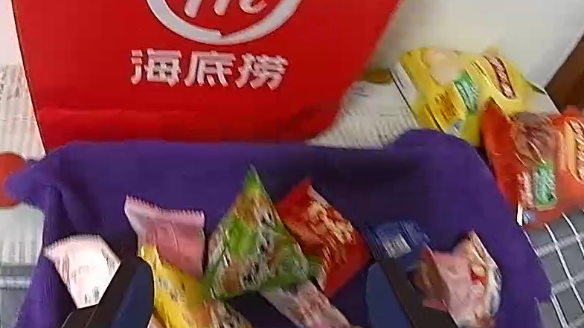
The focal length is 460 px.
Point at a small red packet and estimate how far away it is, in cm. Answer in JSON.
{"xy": [323, 233], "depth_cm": 30.3}
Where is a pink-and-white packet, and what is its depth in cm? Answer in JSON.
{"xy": [465, 281], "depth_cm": 26.8}
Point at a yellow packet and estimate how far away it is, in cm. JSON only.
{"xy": [193, 322], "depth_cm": 21.5}
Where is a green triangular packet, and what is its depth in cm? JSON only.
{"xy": [249, 244], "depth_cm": 24.1}
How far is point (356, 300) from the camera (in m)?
0.29
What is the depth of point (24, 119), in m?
0.33
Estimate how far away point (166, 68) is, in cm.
26.8
